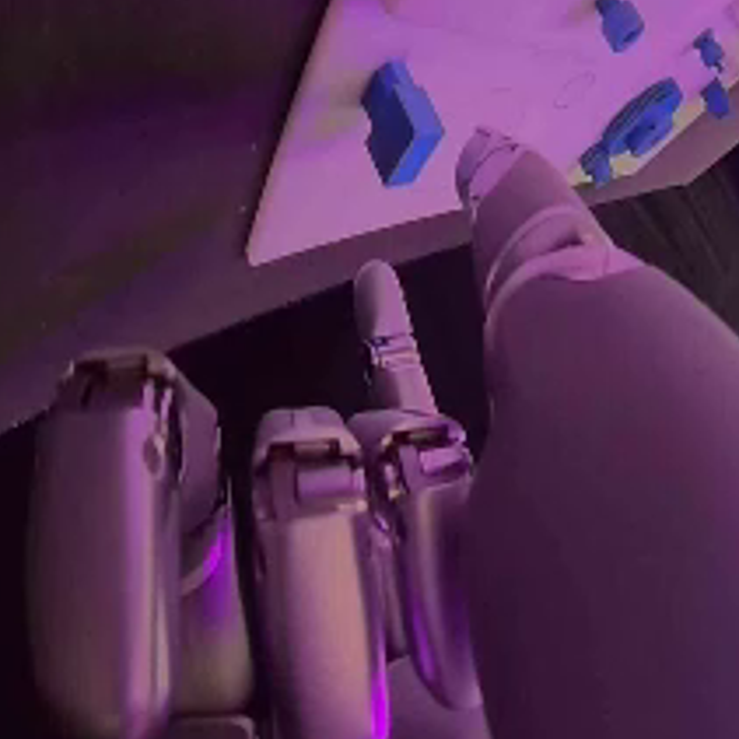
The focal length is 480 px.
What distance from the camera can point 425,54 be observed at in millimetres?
133

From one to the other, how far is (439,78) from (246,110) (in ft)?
0.208

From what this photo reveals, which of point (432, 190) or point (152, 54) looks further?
point (432, 190)

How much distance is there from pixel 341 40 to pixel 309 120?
2.7 cm

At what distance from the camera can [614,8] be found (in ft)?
0.379

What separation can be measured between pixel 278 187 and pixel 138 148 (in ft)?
0.172

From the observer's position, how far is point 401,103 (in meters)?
0.125

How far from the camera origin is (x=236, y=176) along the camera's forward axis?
153 mm

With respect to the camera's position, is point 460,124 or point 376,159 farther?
point 460,124

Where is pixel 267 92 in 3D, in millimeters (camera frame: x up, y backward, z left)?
(62, -128, 32)

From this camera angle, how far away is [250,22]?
0.344ft

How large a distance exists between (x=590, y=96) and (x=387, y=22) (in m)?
0.141

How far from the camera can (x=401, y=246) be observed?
27.3 centimetres

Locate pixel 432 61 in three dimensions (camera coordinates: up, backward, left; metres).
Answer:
(0.078, -0.137, -0.016)

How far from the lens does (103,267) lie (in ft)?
0.503

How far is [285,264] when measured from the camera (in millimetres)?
223

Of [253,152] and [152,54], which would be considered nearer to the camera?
[152,54]

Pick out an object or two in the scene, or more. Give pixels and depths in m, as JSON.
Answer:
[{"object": "block", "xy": [401, 120], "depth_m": 0.126}]
